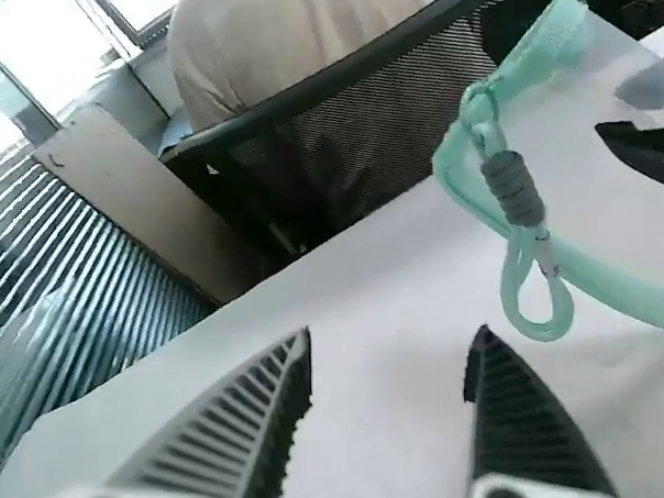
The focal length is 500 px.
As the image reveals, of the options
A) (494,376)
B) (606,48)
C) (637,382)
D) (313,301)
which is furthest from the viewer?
(313,301)

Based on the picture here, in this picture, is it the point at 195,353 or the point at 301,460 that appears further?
the point at 195,353

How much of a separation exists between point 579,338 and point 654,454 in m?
0.073

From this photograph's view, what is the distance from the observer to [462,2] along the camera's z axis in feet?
1.712

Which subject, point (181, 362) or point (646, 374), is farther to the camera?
point (181, 362)

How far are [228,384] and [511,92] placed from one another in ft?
0.502

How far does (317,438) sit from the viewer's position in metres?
0.338

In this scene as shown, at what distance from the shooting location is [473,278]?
366mm

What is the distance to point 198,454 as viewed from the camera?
0.084 m

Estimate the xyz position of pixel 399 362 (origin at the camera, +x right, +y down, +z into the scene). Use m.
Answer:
(0.047, 0.078, 0.348)

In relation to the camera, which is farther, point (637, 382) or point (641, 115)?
point (637, 382)

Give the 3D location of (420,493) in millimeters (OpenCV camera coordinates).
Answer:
(49, 137, 285)

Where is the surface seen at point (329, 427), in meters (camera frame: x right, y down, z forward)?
(-0.002, 0.119, 0.340)

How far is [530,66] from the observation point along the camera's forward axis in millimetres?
182

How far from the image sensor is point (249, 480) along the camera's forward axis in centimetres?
8.0

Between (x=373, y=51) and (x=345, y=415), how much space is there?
0.385 m

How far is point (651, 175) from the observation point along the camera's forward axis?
0.184 meters

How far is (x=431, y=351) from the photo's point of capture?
1.125 ft

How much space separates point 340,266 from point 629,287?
9.36 inches

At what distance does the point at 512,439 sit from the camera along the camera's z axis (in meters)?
0.084

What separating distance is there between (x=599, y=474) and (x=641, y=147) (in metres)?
0.149

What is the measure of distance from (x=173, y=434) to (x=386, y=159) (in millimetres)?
581

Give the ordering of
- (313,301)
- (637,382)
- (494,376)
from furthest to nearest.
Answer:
(313,301) > (637,382) > (494,376)
